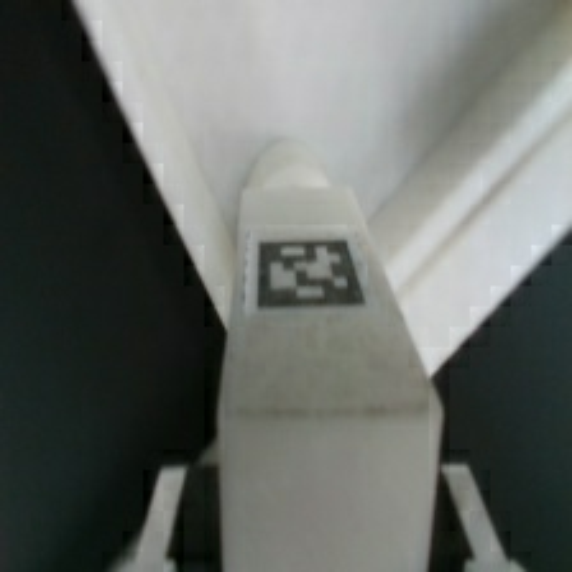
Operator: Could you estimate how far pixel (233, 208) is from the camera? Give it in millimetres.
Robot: About 149 mm.
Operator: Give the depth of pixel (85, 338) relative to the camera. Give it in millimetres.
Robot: About 154 mm.
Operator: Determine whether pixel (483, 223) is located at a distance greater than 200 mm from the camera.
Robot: no
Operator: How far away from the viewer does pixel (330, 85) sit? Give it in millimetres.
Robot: Roughly 144 mm from the viewpoint.
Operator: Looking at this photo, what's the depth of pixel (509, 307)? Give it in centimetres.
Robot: Around 17.2 cm.
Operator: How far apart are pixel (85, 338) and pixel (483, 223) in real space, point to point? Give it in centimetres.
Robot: The distance is about 14.5 cm.
